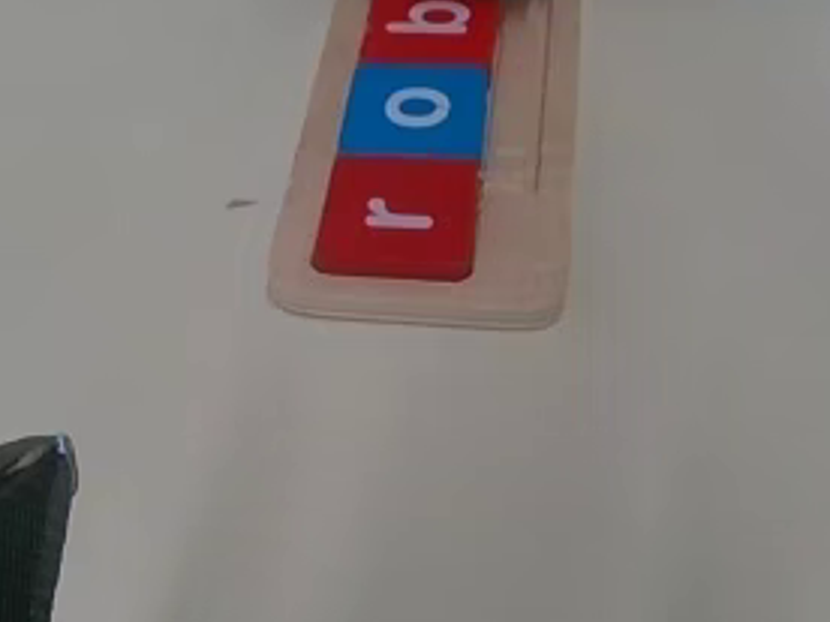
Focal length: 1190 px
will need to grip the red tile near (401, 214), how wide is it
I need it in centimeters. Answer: Roughly 3.2 cm
